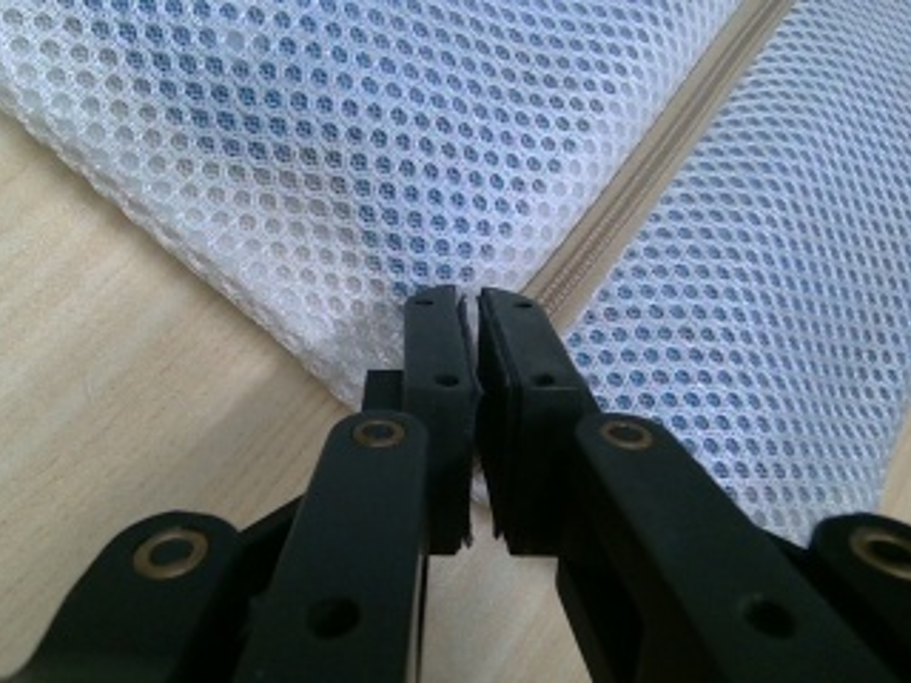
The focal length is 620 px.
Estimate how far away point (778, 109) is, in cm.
14.5
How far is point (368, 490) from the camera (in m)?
0.060
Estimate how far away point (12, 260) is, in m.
0.096
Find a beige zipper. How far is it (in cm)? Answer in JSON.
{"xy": [585, 257], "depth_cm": 12.2}
